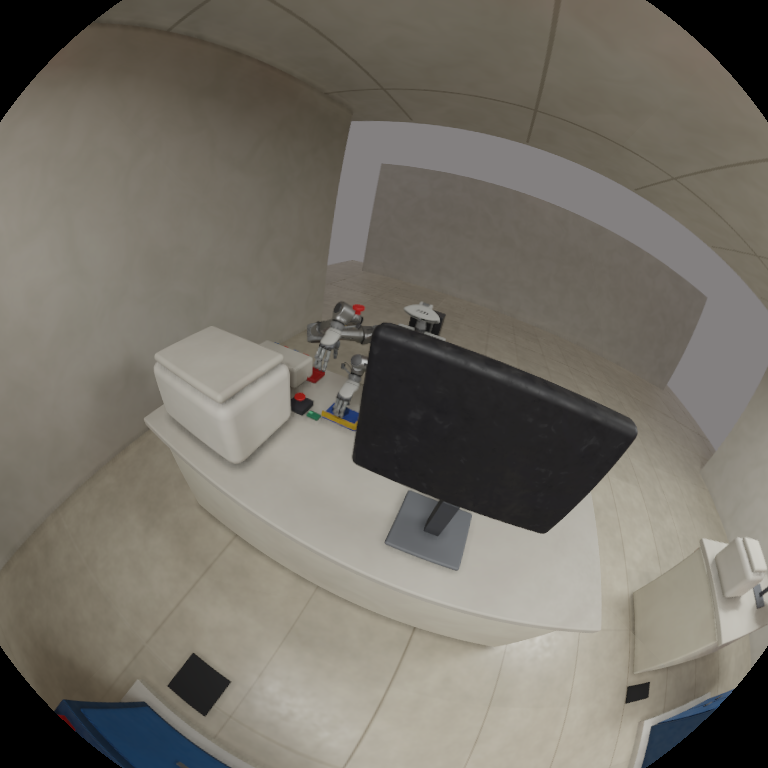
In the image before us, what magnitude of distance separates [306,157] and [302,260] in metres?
1.288

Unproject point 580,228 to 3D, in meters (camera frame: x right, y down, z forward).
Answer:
(4.767, -3.772, 4.883)

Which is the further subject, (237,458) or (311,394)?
(311,394)

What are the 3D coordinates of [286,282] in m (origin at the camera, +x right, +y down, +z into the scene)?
(-1.155, -1.202, 3.035)

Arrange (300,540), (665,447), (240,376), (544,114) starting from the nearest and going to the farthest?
1. (300,540)
2. (240,376)
3. (544,114)
4. (665,447)

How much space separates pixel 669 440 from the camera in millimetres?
3234

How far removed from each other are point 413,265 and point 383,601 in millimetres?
7406

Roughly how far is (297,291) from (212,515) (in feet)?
9.039

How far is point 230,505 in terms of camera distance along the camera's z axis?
110.1 cm

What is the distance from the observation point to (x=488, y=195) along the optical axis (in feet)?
17.822

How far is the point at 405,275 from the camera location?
728.8 cm

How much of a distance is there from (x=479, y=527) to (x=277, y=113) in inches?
135.21

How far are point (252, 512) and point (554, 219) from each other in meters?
7.643

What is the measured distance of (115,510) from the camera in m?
1.172

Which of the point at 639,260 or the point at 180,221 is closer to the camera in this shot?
the point at 180,221

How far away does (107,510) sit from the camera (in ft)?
3.734

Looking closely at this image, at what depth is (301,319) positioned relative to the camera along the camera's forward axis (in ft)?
11.985

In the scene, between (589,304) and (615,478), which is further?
(589,304)

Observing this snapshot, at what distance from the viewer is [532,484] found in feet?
2.016

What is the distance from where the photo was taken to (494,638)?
91.9 cm

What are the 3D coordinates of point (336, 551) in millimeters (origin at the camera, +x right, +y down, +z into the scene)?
(-156, 550, 799)

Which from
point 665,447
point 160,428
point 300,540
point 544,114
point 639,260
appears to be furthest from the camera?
point 639,260

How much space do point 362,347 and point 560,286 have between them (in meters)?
5.545
